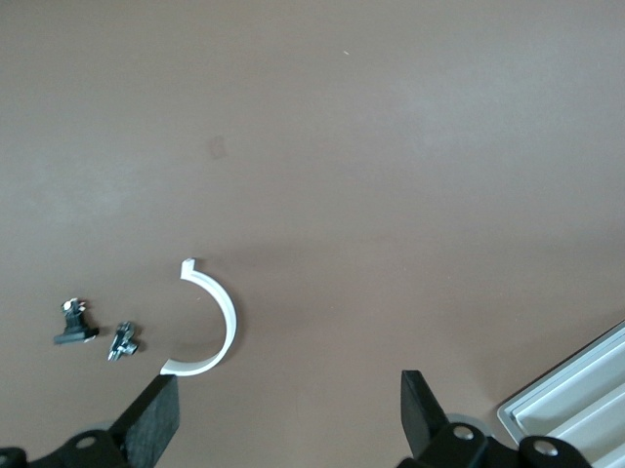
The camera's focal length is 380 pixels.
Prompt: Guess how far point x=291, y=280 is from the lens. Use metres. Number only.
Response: 0.55

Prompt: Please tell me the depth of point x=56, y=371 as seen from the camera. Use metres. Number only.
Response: 0.60

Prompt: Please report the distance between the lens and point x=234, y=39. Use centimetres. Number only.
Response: 50

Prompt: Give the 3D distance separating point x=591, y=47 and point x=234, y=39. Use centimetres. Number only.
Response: 46

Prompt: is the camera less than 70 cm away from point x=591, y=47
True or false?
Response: true

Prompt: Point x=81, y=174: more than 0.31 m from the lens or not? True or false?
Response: true

